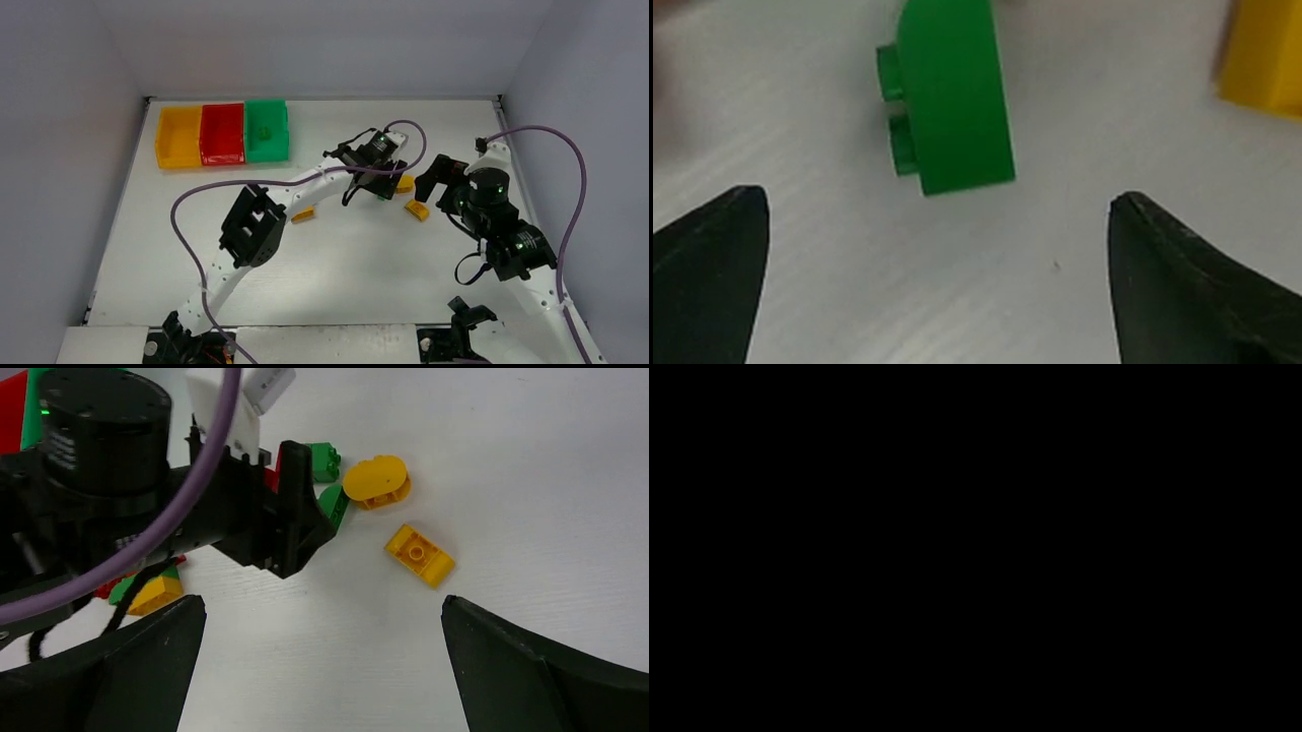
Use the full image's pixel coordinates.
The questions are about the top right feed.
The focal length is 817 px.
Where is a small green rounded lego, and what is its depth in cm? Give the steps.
Location: (951, 71)
Opposite edges: (878, 79), (1000, 63)
Span in pixels = √((1000 − 878)² + (79 − 63)²) = 123 px
Real span ≈ 2.4 cm
Distance = focal length × real span ÷ span in pixels = 817 × 2.4 ÷ 123 = 15.9 cm
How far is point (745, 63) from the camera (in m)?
0.18
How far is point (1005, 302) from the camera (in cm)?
20.1
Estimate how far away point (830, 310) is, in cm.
19.6
